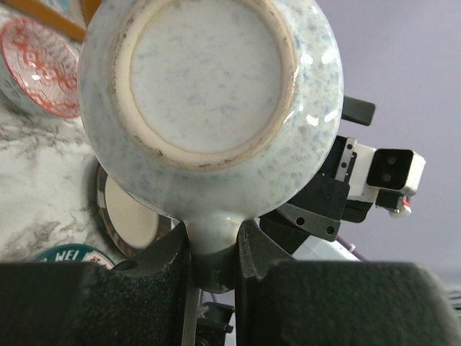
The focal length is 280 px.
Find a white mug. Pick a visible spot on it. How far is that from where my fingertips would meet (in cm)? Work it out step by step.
Where the fingertips would meet: pixel (219, 212), depth ~ 14.9 cm
White mug: pixel (212, 97), depth ~ 9.9 cm
Ahead = object depth - fingertip depth = 9.9 - 14.9 = -5.0 cm
Right of the fingertips ~ 0.0 cm
Down from the fingertips ~ -4.6 cm
Distance = sqrt(ahead**2 + right**2 + down**2) = sqrt((-5.0)**2 + 0.0**2 + (-4.6)**2) = 6.8 cm
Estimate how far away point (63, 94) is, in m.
0.39
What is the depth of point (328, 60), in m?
0.10
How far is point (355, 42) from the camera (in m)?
0.55
